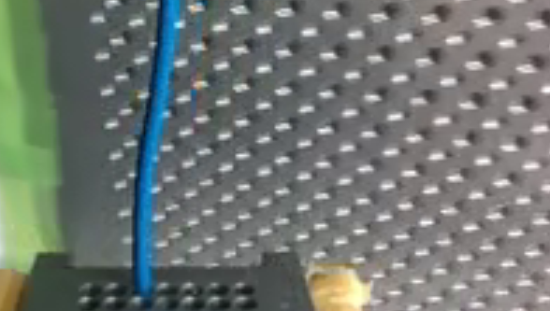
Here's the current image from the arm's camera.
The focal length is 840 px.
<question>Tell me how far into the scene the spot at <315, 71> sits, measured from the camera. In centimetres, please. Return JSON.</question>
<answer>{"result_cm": 39.1}</answer>
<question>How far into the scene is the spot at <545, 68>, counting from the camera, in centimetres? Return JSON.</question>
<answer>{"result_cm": 36.8}</answer>
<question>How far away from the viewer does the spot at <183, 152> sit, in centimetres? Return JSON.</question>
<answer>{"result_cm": 43.1}</answer>
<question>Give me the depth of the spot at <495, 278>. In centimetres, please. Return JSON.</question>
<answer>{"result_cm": 44.2}</answer>
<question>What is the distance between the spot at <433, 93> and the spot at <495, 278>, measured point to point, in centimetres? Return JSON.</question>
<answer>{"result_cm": 11.2}</answer>
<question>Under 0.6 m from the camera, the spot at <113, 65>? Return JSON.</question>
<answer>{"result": true}</answer>
